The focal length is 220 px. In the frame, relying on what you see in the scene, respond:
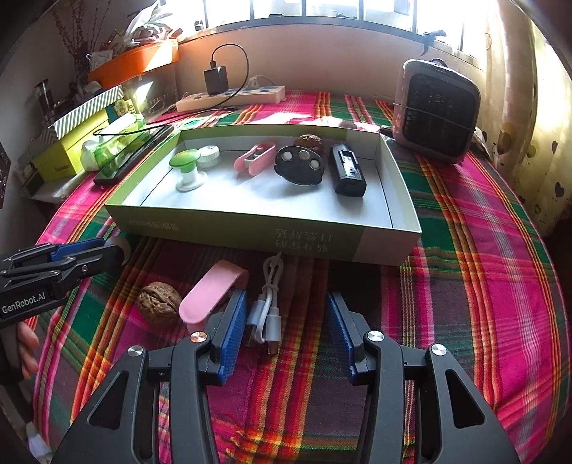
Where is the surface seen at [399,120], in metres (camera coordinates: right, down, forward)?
(0.151, -0.156, 0.230)

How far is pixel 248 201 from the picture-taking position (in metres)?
0.187

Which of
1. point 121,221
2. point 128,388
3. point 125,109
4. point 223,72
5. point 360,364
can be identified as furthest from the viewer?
point 125,109

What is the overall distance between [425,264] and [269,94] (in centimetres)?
40.9

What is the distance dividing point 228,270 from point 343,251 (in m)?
0.071

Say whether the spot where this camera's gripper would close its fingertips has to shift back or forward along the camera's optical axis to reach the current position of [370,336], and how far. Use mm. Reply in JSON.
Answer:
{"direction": "back", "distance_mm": 53}

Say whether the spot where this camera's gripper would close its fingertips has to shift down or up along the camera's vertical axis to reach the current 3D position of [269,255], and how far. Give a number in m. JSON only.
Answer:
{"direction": "up", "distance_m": 0.026}

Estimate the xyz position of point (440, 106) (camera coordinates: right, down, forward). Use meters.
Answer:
(0.192, -0.163, 0.181)

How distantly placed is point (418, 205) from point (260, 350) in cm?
18.4

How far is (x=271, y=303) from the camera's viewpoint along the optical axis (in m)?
0.117

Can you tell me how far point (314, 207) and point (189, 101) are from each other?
1.455 feet

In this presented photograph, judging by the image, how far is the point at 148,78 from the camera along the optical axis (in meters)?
0.378

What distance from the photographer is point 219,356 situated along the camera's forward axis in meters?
0.070

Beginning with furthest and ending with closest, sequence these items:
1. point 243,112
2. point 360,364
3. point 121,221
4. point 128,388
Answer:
point 243,112 → point 121,221 → point 360,364 → point 128,388

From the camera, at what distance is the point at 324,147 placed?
0.740 ft

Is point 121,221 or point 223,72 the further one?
point 223,72

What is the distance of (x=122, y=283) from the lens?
13.9 cm

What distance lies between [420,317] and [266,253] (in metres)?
0.115

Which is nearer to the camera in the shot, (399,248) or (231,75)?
(399,248)

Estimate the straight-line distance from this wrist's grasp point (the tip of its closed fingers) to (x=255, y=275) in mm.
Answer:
28

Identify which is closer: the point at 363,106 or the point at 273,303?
the point at 273,303

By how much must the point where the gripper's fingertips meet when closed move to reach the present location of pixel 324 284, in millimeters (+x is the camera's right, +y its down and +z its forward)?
(24, -8, 8)

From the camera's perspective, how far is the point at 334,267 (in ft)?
0.474

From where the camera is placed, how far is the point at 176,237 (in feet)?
0.511

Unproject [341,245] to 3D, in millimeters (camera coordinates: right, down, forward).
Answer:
(35, 4, 131)

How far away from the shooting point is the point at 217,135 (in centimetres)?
23.5

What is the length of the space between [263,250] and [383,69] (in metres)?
0.554
